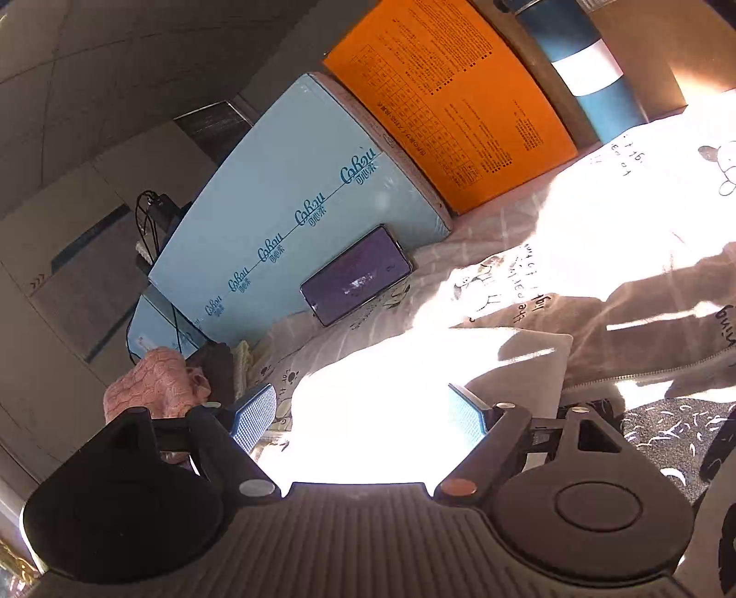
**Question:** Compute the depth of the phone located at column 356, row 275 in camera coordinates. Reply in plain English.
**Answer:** The phone located at column 356, row 275 sits about 45.1 cm away.

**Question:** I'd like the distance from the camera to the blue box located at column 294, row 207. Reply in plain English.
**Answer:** 43.4 cm from the camera.

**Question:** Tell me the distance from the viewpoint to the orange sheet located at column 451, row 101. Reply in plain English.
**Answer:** About 34.0 cm.

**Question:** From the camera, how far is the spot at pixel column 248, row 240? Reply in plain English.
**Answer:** The spot at pixel column 248, row 240 sits about 47.5 cm away.

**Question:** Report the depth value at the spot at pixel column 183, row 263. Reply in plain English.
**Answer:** 52.5 cm, roughly.

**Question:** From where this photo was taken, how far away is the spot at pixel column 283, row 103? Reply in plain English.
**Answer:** It's about 35.9 cm away.

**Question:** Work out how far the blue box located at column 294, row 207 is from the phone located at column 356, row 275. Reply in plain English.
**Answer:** Just about 12.2 cm.

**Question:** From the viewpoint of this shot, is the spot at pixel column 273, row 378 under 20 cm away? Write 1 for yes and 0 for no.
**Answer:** 0

